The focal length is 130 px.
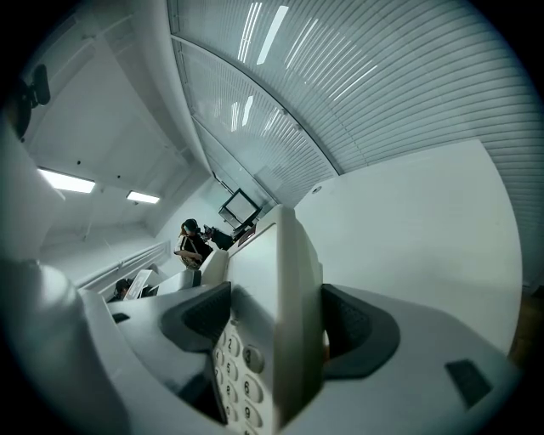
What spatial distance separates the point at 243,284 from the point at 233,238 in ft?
9.038

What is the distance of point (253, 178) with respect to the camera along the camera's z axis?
1633mm

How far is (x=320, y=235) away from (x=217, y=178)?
180.28 inches

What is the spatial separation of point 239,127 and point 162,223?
15.205 feet

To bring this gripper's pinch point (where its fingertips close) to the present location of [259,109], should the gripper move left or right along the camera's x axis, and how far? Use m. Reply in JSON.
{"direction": "left", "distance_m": 0.076}

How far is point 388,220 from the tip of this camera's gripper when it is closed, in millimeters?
301

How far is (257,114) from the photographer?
2.235ft

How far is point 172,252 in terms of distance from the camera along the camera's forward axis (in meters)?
3.752

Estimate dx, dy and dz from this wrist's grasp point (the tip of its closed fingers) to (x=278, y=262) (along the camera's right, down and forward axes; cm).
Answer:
(1.0, -2.5, -2.6)

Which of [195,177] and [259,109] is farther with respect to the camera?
[195,177]

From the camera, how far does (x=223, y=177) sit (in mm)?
3235

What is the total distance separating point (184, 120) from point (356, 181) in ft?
8.410

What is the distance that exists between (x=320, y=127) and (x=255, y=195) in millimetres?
1817

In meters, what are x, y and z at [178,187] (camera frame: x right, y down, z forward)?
(-3.302, -1.083, 3.838)

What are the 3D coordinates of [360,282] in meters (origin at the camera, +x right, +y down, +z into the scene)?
(0.158, 0.116, 0.192)

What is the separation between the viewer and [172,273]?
3.431 meters

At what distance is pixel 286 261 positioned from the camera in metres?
0.080

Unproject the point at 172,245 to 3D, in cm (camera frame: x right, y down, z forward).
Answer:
(-354.2, 94.1, 376.6)

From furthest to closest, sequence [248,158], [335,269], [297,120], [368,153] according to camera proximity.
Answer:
[248,158] > [297,120] > [368,153] > [335,269]

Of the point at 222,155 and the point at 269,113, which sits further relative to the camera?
the point at 222,155

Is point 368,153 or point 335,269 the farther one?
point 368,153

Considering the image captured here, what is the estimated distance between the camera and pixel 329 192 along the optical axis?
1.886 ft

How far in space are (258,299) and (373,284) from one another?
0.210 metres

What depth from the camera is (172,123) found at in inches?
83.36

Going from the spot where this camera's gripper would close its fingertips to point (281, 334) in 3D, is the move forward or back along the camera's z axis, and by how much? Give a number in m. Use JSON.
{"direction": "back", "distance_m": 0.049}

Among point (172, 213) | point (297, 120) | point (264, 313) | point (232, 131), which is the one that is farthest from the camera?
point (172, 213)

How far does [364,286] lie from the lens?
181mm
